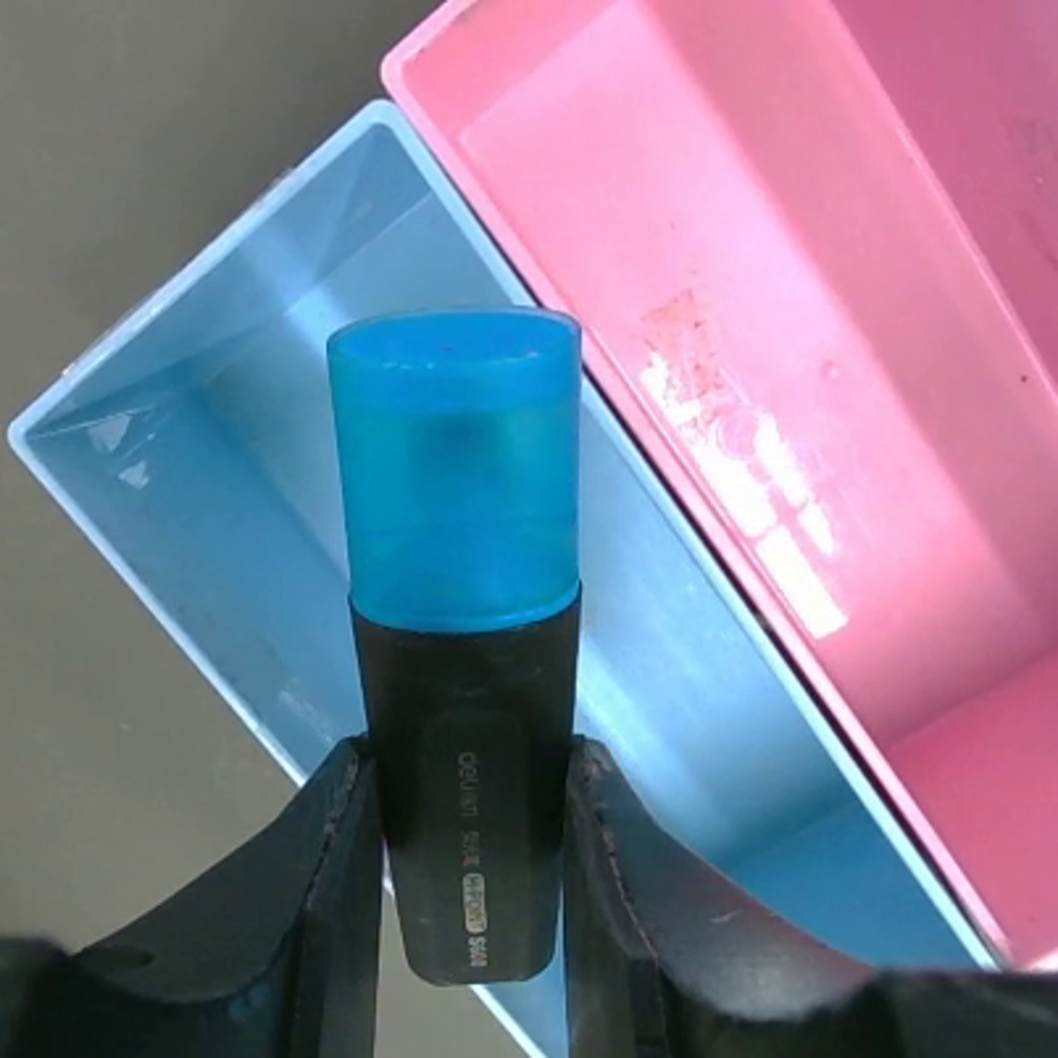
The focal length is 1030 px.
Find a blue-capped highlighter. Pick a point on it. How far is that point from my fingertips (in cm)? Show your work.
Where the fingertips would meet: pixel (472, 766), depth ≈ 14.9 cm
Blue-capped highlighter: pixel (456, 401), depth ≈ 9.8 cm
Forward = object depth - fingertip depth = 9.8 - 14.9 = -5.1 cm
Right of the fingertips ≈ -0.2 cm
Down from the fingertips ≈ -4.1 cm
Total distance = sqrt(forward^2 + right^2 + down^2) = sqrt((-5.1)^2 + (-0.2)^2 + (-4.1)^2) = 6.5 cm
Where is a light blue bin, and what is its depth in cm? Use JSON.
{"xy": [185, 440], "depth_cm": 19.9}
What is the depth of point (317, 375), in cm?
21.3
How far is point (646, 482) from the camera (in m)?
0.14
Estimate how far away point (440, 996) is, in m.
0.26
